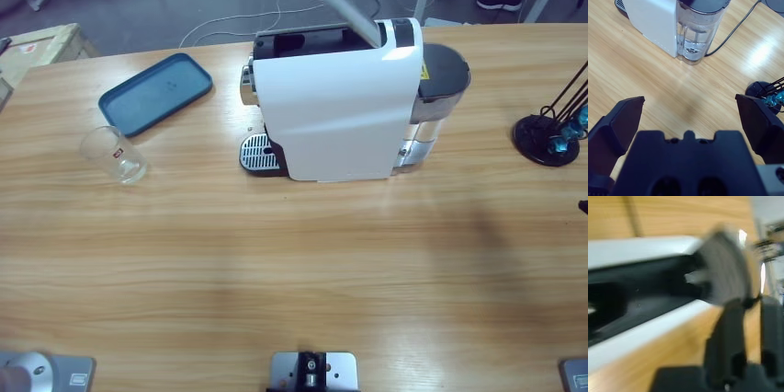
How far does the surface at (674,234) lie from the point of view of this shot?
55.4 centimeters
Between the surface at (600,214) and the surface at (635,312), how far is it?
29.9 centimeters
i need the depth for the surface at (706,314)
60.2 centimeters
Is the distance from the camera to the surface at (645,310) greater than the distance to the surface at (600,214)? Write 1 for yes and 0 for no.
0
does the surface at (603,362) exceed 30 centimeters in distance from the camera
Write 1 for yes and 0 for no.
0
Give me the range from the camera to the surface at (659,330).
20.9 centimeters
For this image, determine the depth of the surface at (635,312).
18.9 centimeters
